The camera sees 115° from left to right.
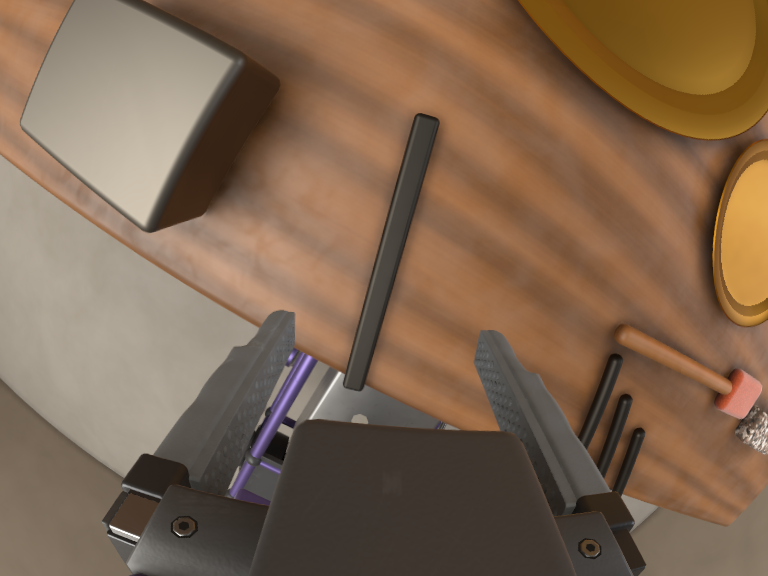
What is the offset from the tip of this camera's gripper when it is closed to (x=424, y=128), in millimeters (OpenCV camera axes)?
(26, -129, 75)

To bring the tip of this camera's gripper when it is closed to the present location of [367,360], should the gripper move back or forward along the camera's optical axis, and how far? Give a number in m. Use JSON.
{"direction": "forward", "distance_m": 0.129}

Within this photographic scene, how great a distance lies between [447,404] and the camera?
31.8 cm

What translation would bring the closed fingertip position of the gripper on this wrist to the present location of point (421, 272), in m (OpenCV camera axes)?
(0.026, -0.034, 0.115)

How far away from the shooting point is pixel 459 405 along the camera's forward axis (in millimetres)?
319

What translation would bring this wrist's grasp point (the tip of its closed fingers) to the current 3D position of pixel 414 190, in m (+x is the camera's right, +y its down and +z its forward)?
(0.020, -0.089, 0.089)

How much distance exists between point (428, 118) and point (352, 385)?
0.692 ft

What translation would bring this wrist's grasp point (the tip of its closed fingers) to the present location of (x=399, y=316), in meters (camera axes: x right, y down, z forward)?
(0.011, 0.000, 0.126)

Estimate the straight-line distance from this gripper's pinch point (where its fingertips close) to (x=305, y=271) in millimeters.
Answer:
135

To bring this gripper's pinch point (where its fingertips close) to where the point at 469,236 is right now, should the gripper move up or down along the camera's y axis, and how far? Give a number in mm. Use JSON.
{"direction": "up", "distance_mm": 60}

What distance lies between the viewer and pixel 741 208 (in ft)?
0.823

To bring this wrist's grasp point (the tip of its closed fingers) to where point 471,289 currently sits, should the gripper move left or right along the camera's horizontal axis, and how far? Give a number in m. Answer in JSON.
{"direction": "right", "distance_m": 0.065}

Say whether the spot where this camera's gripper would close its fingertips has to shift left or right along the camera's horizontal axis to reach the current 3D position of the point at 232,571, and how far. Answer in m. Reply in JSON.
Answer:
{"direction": "left", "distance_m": 0.023}

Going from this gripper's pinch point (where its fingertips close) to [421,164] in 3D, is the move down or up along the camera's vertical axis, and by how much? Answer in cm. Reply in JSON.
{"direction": "up", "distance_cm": 10.6}

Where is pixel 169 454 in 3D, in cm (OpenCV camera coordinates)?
(-4.9, 3.8, 7.3)

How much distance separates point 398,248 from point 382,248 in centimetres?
1.1

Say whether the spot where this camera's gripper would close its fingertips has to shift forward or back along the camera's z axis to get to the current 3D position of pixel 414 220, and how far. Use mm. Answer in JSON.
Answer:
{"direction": "forward", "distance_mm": 103}

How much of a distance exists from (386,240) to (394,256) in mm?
13

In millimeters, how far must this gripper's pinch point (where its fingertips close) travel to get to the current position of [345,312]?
129

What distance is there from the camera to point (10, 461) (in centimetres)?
103.5
